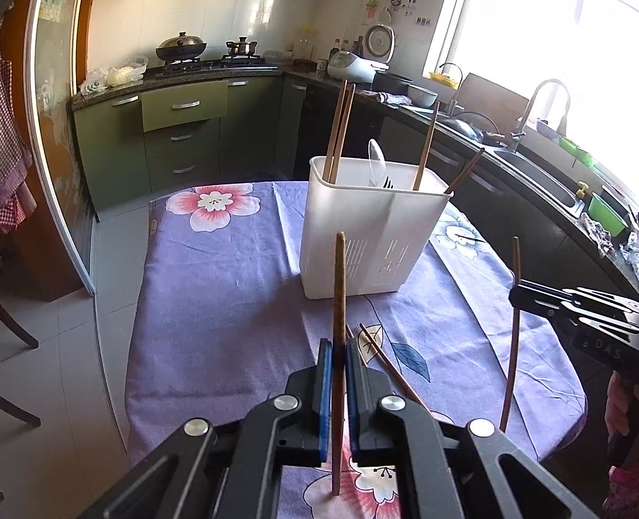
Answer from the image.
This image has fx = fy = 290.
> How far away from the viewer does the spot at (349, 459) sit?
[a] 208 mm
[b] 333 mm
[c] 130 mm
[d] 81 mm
[a] 208 mm
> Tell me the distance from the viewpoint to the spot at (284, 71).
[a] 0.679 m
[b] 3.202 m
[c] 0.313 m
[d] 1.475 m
[d] 1.475 m
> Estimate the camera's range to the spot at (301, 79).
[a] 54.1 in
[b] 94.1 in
[a] 54.1 in
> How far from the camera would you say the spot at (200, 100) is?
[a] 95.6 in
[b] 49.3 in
[b] 49.3 in
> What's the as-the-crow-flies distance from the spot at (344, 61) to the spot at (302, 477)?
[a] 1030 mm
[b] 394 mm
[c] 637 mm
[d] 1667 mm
[d] 1667 mm
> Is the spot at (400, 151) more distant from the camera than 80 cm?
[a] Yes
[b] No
[a] Yes
